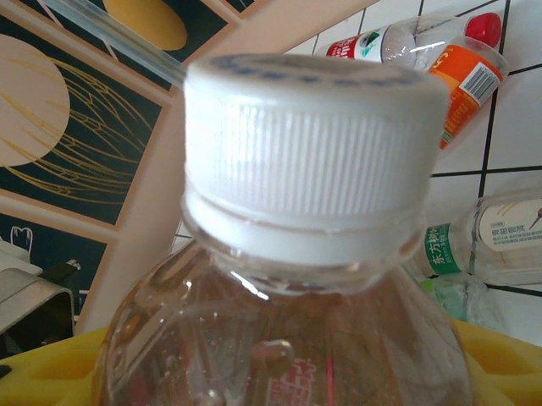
deeper of the surface at (473,300) and the surface at (326,14)	the surface at (326,14)
the surface at (32,27) or the surface at (473,83) in front	the surface at (473,83)
camera depth of the surface at (533,240)	20.3 centimetres
direct distance the surface at (473,83)–the surface at (533,240)	14.9 centimetres
distance from camera to the surface at (480,225)	22.8 centimetres
line length the surface at (32,27) to the surface at (438,270)	83.4 centimetres
the surface at (438,270) distance to camera	25.7 centimetres
the surface at (473,300) to the surface at (326,14) straight line	50.2 centimetres
